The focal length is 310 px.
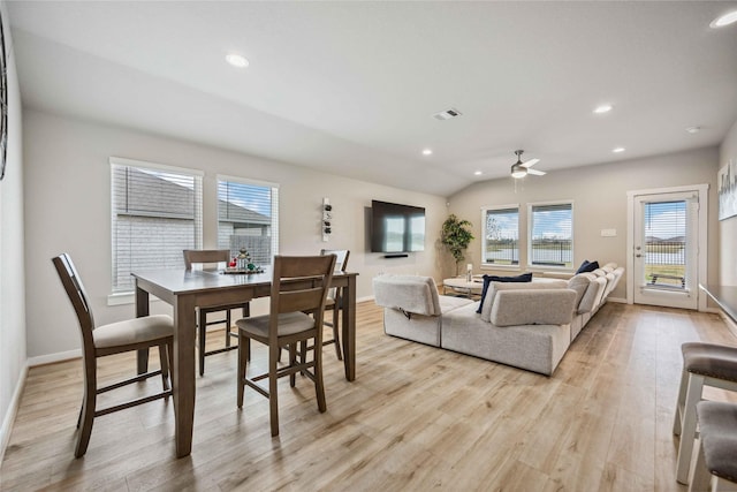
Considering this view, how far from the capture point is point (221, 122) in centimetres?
352

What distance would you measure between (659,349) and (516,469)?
2.93m

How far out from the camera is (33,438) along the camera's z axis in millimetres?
1795

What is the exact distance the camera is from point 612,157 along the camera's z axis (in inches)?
219

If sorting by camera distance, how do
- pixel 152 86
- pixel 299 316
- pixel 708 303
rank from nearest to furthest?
pixel 299 316 → pixel 152 86 → pixel 708 303

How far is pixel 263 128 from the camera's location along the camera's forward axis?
3785mm

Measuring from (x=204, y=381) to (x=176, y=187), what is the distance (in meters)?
2.39

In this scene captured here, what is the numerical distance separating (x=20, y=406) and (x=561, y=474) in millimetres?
3391

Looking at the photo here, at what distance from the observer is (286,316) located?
2219 mm

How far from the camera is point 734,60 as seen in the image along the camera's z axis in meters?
2.55

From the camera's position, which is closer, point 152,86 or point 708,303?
point 152,86

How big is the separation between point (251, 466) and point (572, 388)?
2327 mm

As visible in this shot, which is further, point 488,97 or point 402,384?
point 488,97

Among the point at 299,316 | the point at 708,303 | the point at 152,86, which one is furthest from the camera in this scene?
the point at 708,303

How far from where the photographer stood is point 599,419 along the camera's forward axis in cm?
200

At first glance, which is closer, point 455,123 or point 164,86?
point 164,86

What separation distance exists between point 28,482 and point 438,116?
4.26 metres

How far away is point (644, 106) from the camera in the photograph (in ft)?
11.3

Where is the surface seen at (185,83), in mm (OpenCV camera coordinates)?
(-1669, -1485, 2859)

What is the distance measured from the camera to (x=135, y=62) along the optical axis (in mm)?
2508

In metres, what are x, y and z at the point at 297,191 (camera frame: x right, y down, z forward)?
(-1.13, -0.86, 4.98)

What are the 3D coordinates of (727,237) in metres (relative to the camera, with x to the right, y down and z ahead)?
(4.89, -0.11, 4.26)

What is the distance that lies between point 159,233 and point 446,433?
3623 millimetres
